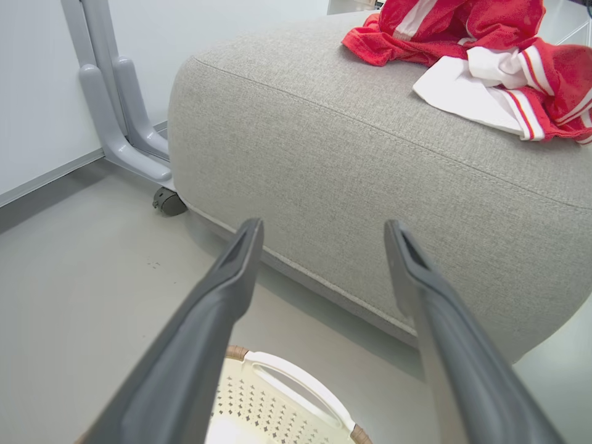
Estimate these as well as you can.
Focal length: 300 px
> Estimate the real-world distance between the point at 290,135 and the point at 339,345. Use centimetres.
32.1 centimetres
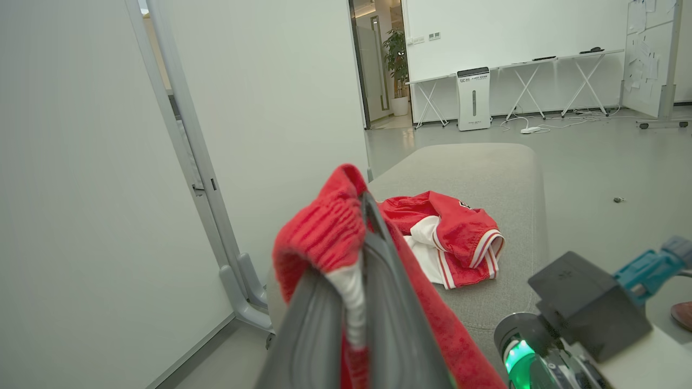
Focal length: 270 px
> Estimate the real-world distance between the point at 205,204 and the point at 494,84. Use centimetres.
366.9 centimetres
